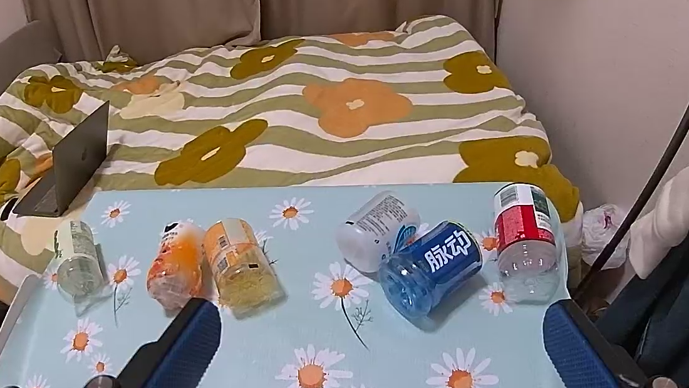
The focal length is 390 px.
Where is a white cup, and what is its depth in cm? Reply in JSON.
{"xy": [375, 231], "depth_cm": 37.7}
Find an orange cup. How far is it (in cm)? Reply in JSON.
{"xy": [175, 266], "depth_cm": 34.6}
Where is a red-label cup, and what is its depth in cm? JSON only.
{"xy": [525, 241], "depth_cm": 35.8}
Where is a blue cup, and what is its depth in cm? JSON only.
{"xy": [431, 269], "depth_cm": 33.8}
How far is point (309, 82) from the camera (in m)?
1.053
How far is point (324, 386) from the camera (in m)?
0.312
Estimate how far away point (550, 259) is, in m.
0.352
